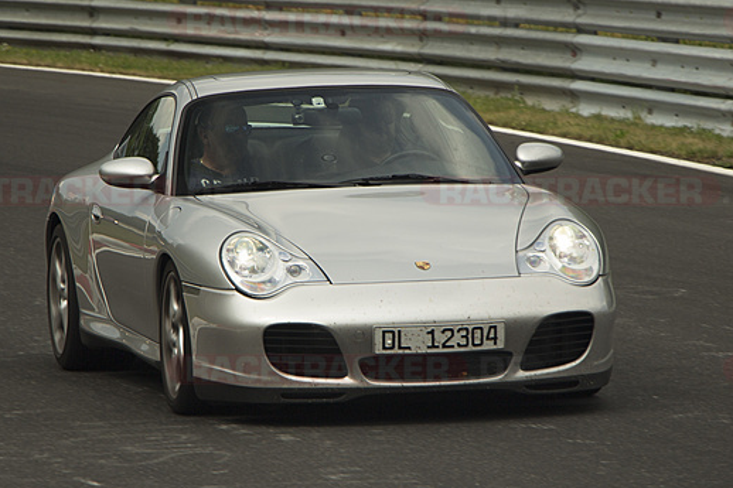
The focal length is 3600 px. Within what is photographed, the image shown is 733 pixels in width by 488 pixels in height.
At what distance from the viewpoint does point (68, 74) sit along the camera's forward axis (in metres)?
41.4

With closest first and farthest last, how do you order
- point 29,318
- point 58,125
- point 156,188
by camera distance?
point 156,188 < point 29,318 < point 58,125

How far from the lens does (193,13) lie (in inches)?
1654

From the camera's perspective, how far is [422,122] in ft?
50.6

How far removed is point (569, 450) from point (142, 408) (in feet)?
7.69

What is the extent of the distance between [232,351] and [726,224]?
10444mm

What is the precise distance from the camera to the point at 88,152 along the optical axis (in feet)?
97.2

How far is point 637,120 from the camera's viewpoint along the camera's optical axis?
31.1 m

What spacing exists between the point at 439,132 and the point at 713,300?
3493mm

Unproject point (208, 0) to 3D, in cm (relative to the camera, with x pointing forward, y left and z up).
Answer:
(4182, 184, 283)

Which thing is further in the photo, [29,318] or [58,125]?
[58,125]

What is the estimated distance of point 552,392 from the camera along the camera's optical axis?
44.5ft

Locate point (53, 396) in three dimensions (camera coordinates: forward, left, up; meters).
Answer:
(14.69, 1.28, -0.62)

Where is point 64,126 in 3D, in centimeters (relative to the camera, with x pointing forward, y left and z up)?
(3267, 275, 107)

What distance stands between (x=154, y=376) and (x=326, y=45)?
22908 mm

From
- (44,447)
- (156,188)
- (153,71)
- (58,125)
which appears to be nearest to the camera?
(44,447)

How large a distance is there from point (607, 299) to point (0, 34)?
3397 centimetres

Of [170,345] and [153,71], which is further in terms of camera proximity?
[153,71]

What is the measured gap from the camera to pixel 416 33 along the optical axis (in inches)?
1437

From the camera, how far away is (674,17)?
1213 inches

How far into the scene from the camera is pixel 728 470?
11868 mm

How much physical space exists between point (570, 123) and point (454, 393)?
17.0 metres

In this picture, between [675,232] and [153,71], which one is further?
[153,71]
